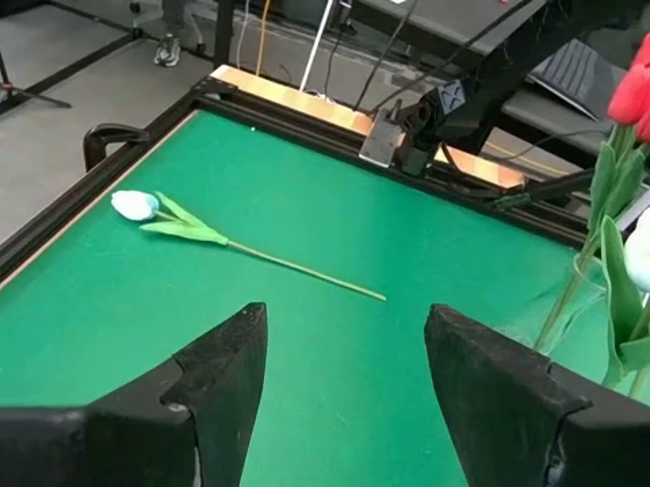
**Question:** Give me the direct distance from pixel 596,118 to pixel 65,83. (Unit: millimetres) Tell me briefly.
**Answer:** The estimated distance from pixel 65,83 to pixel 596,118 is 2309 millimetres.

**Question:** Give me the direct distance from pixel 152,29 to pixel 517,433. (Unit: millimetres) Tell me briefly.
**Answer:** The estimated distance from pixel 517,433 to pixel 152,29 is 3185 millimetres.

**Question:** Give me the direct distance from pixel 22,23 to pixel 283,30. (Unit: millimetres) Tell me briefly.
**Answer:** The estimated distance from pixel 283,30 to pixel 22,23 is 1536 millimetres.

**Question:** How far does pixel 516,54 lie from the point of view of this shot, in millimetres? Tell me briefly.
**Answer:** The range from the camera to pixel 516,54 is 523 millimetres.

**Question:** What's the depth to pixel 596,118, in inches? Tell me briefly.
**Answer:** Pixel 596,118 has a depth from the camera of 35.5 inches.

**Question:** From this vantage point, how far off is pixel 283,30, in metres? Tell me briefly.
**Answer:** The camera sees pixel 283,30 at a depth of 2.802 metres.

